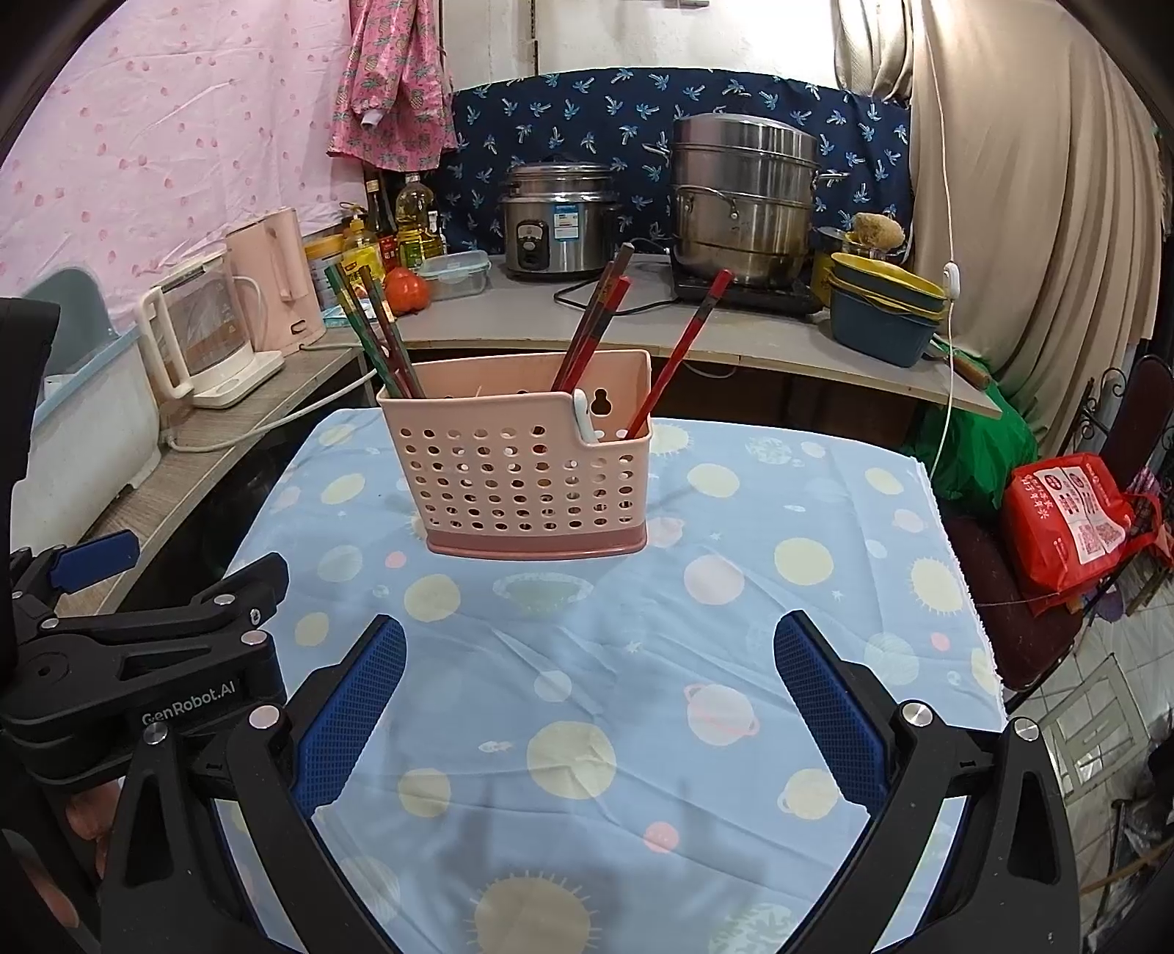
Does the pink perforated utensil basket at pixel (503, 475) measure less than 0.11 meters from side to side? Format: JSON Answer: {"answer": false}
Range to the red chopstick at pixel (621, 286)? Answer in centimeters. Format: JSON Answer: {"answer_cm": 22.6}
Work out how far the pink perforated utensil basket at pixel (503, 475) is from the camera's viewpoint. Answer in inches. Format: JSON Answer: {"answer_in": 12.3}
